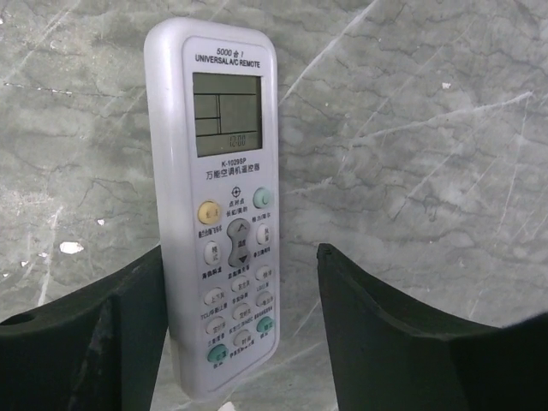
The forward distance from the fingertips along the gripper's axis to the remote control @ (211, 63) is 2.1 centimetres.
